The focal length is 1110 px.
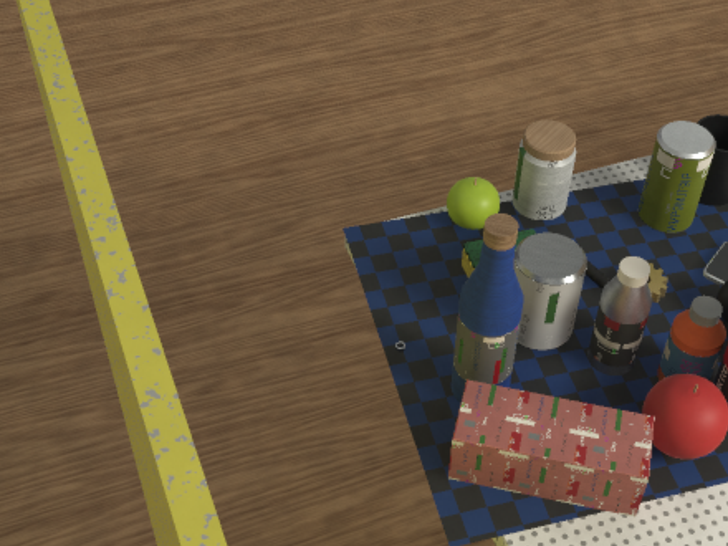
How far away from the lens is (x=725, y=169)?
1.286 metres

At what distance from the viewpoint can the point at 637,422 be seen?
1024mm

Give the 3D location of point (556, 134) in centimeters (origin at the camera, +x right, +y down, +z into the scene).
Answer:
(21.9, -15.7, 125.0)

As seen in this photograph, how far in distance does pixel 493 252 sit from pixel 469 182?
0.306m

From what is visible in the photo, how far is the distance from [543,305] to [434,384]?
0.456ft

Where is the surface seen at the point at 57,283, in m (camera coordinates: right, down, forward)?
(-0.614, 0.022, 2.275)

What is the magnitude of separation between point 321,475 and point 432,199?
75.6 centimetres

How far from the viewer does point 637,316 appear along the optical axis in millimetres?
1081

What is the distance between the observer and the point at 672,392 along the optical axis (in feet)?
3.409

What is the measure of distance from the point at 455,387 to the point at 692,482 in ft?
0.818

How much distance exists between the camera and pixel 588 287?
1.234 m

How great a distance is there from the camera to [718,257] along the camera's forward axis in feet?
4.123

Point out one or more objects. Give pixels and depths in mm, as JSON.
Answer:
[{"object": "can", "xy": [548, 288], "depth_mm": 1096}, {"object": "bottle", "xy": [488, 311], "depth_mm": 1013}, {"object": "jar", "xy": [545, 169], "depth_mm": 1244}]

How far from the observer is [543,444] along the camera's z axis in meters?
1.007

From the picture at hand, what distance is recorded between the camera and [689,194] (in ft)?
4.090
